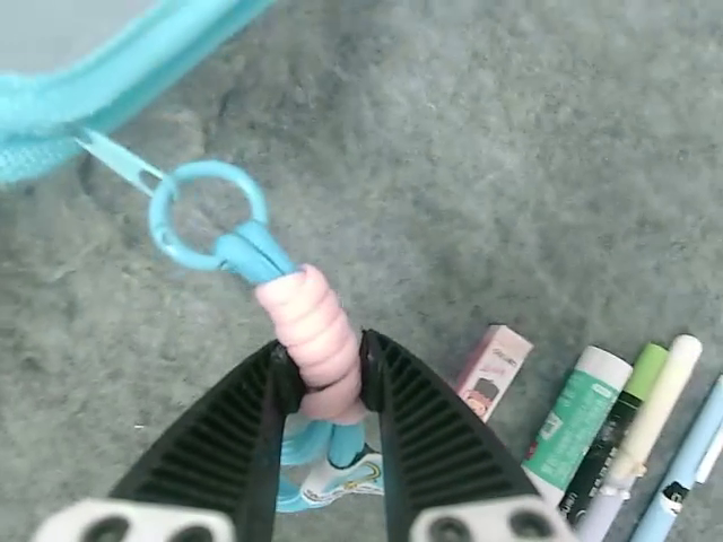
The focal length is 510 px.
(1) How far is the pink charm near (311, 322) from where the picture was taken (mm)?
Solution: Looks like 119 mm.
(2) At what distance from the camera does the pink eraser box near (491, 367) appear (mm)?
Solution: I'd estimate 209 mm.
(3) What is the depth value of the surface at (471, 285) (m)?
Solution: Roughly 0.223 m from the viewpoint.
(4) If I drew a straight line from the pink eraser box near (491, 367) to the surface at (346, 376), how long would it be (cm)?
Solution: They're about 10.2 cm apart.
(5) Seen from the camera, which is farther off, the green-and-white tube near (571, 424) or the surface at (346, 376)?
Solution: The green-and-white tube near (571, 424) is the farther one.
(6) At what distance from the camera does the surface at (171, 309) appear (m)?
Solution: Looks like 0.200 m.
